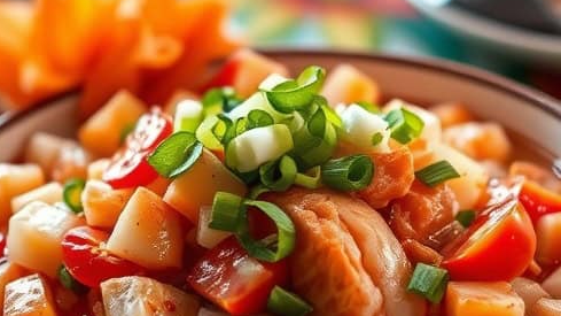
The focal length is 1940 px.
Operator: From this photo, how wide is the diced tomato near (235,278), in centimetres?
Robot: 2.4 centimetres
